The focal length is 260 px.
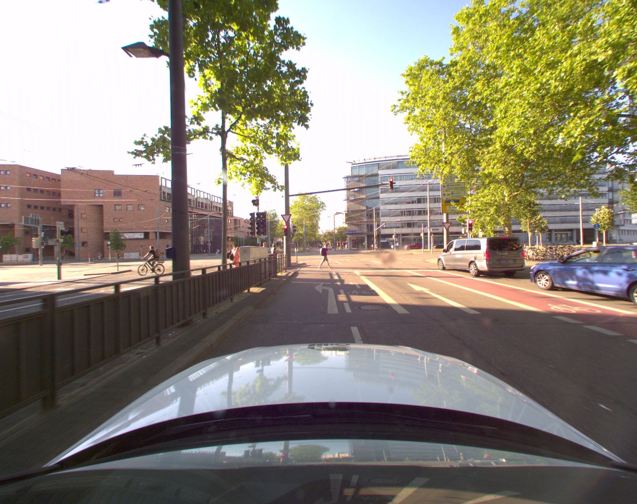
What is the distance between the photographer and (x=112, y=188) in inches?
2495

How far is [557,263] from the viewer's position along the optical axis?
7834mm

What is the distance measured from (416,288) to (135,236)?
241 feet

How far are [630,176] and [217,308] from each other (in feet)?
83.3

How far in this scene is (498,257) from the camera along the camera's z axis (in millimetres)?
11147

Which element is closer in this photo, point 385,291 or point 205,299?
point 205,299

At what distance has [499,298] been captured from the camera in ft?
23.3

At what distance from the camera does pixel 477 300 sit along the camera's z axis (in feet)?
22.8

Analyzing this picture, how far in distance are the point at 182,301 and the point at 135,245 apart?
7326 centimetres

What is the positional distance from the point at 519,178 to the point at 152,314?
24.1 metres

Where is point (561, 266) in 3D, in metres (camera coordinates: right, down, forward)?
(7.42, 0.42, 7.69)

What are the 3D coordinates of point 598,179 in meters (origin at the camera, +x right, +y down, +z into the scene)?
(19.05, -4.86, 16.96)

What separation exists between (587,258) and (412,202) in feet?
220

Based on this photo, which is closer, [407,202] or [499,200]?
[499,200]

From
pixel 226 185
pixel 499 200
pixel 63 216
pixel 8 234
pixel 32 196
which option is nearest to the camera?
pixel 226 185

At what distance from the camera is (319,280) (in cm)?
1142

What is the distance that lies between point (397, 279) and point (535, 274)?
4.78 meters

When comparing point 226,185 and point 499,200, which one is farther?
point 499,200

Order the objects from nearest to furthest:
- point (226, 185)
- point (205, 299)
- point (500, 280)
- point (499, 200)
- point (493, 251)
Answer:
point (205, 299)
point (226, 185)
point (500, 280)
point (493, 251)
point (499, 200)

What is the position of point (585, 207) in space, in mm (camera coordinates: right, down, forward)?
(72671, -11963, 68144)

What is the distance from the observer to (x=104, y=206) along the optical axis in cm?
6315

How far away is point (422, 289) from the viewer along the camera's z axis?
8766 millimetres

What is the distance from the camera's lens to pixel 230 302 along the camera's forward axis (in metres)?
6.57
